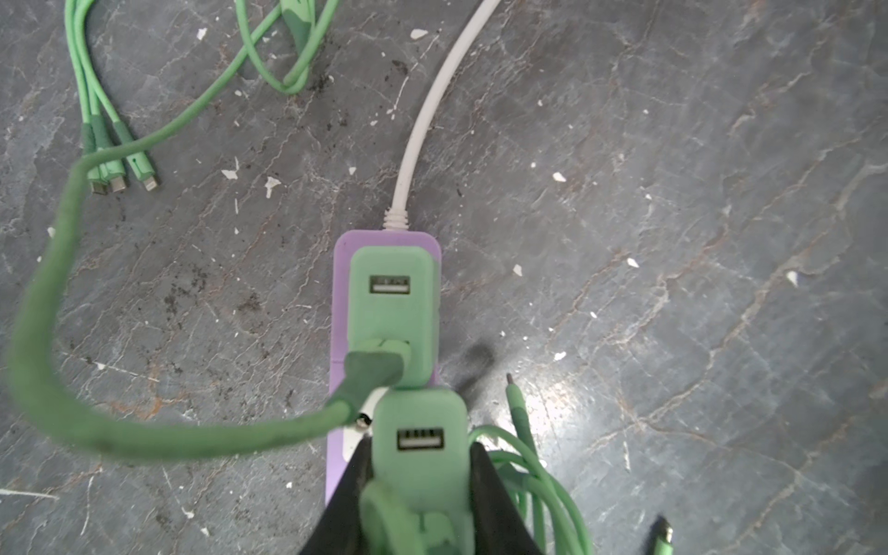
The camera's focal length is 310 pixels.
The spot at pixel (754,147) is 0 millimeters above the table.
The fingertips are 74 millimeters off the table.
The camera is 168 millimeters above the table.
